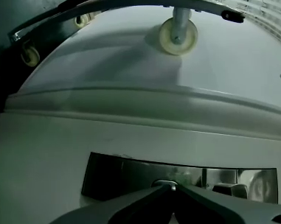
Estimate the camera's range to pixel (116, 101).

10 inches

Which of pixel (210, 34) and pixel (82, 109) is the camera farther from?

pixel (210, 34)

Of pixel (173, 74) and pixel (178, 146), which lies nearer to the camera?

pixel (178, 146)

